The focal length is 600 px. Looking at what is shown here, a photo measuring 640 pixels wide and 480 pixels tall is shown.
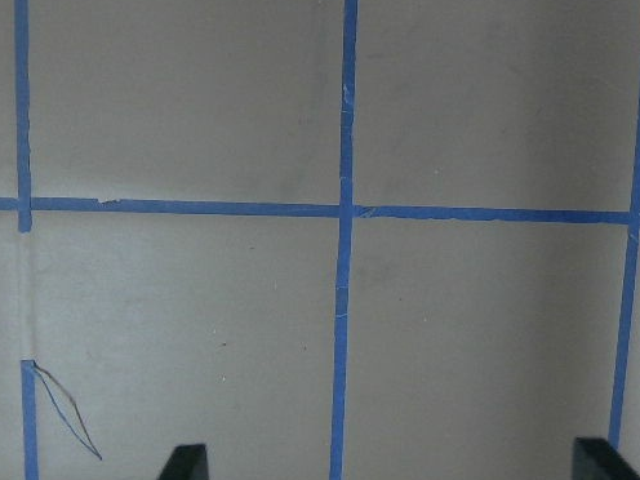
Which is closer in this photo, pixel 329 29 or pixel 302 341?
pixel 329 29

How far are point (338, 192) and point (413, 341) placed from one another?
0.446 feet

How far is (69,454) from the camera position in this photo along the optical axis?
0.492 meters

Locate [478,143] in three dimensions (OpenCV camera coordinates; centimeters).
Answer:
(12.5, -7.6, 47.0)

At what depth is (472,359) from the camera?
1.616 ft

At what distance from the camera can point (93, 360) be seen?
483 millimetres

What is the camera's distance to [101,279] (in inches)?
18.72

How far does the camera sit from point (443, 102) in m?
0.465

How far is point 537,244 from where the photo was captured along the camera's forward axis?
0.482 m

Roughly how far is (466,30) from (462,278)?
0.638 ft

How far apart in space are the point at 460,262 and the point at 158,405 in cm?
27.0

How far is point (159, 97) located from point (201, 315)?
0.172 metres

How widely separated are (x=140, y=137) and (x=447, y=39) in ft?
0.811

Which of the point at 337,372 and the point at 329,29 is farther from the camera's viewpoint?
the point at 337,372

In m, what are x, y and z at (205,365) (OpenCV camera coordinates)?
(-0.092, 0.101, 0.487)

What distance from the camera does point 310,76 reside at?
18.12 inches

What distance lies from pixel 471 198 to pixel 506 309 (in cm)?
9.7

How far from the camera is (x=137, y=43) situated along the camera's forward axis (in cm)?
45.4

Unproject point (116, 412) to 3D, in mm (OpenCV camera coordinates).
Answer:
(-163, 139, 489)

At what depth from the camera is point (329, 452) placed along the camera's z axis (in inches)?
19.64

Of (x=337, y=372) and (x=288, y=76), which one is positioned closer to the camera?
(x=288, y=76)
